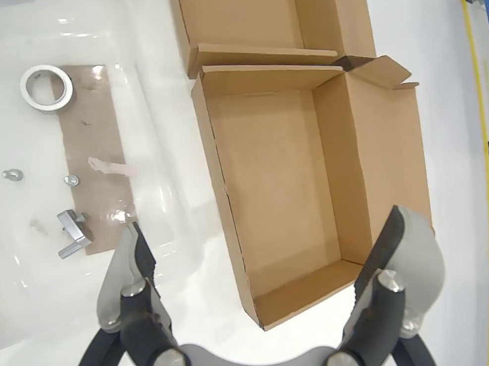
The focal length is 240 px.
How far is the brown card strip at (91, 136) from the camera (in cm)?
27.6
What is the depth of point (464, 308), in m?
2.083
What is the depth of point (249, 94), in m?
0.342
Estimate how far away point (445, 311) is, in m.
1.924
